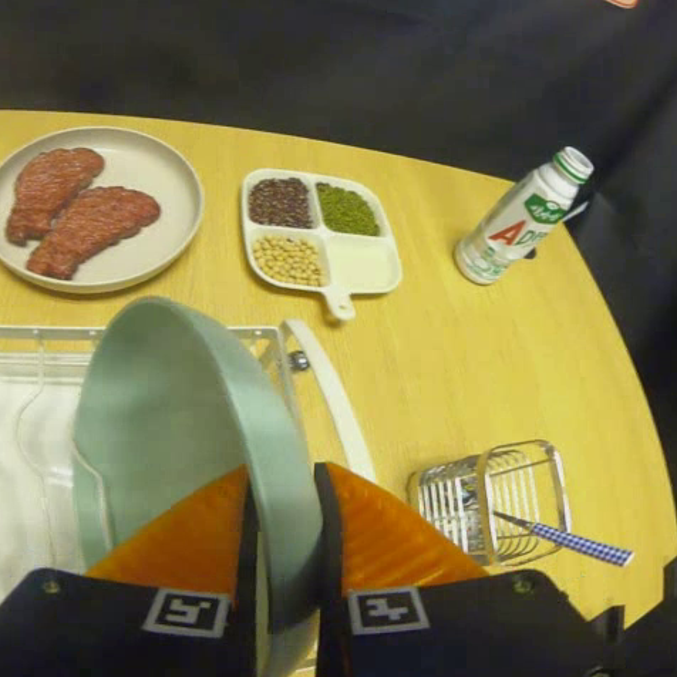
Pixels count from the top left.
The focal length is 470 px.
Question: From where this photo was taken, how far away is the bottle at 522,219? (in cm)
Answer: It's about 41.9 cm away.

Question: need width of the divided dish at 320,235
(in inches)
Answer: Around 6.4 in, I'd say.

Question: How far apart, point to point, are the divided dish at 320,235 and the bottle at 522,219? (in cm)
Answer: About 20.3 cm apart.

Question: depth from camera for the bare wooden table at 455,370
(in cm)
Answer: 42.0 cm.

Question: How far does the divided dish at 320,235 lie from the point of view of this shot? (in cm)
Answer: Somewhere near 44.5 cm.

